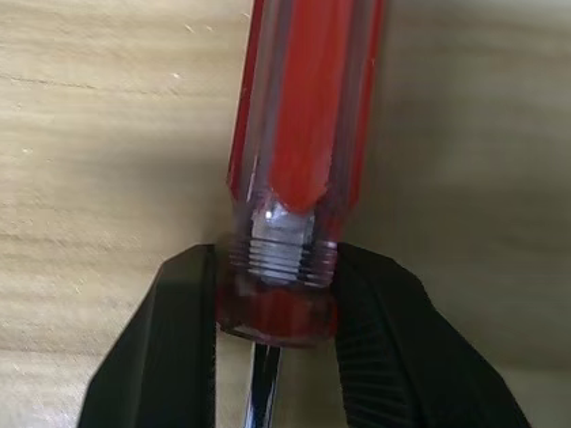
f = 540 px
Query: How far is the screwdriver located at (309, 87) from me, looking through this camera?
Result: 3.3 in.
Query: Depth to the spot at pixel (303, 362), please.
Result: 3.8 in.
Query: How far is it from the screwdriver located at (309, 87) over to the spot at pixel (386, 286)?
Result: 1.3 in.
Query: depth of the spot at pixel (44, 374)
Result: 3.9 in.
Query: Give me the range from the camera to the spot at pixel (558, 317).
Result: 4.2 in.
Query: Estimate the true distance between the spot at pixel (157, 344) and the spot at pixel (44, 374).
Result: 1.8 in.
